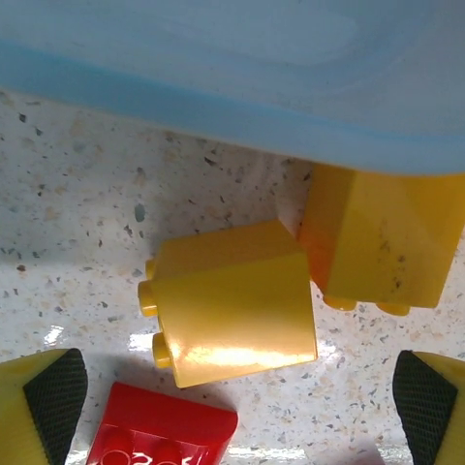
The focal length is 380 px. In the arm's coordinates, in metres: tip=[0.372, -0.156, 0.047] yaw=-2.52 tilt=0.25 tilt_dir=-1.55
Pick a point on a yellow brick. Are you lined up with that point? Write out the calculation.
Yellow brick: at (230, 305)
Spot straight below the gripper: (237, 360)
Offset right in the picture ≈ -0.001 m
Offset up in the picture ≈ 0.016 m
Picture right, in the arm's axes = (cos(yaw), sin(yaw)) = (cos(-2.52), sin(-2.52)) = (-0.813, -0.582)
Picture up, in the arm's axes = (-sin(yaw), cos(yaw)) = (0.582, -0.813)
Move = offset right × picture right + offset up × picture up = -0.001 × (-0.813, -0.582) + 0.016 × (0.582, -0.813) = (0.010, -0.012) m
Goal = tip + move = (0.372, -0.156) + (0.010, -0.012) = (0.382, -0.168) m
Length of the move = √(0.010² + (-0.012)²) = 0.016 m
Lined up (within 0.02 m)? 0.016 < 0.02, so yes
